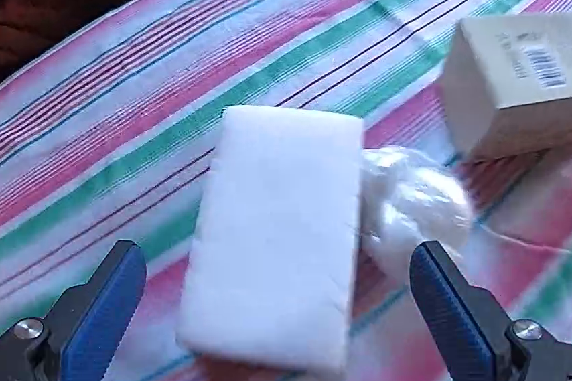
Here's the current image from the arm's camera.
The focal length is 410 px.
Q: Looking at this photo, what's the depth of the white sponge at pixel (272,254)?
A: ~135 millimetres
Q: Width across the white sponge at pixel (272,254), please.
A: ~56 millimetres
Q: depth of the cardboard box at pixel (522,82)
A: ~148 millimetres
